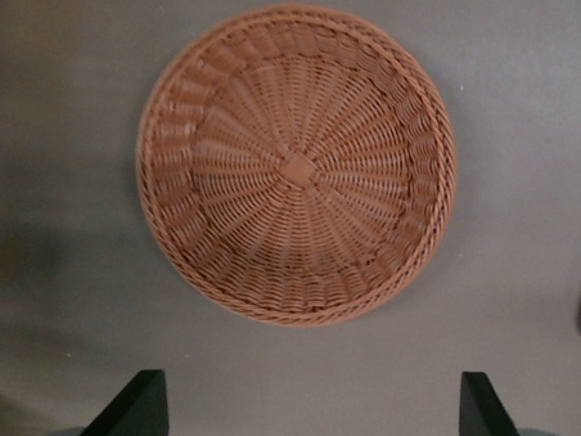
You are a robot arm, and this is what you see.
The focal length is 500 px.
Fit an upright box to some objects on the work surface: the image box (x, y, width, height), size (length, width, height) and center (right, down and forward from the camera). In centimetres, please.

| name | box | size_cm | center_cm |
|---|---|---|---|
| brown wicker basket | [138, 5, 317, 322] | [28.2, 28.2, 6.1] | [0.8, -4.4, 48.5] |

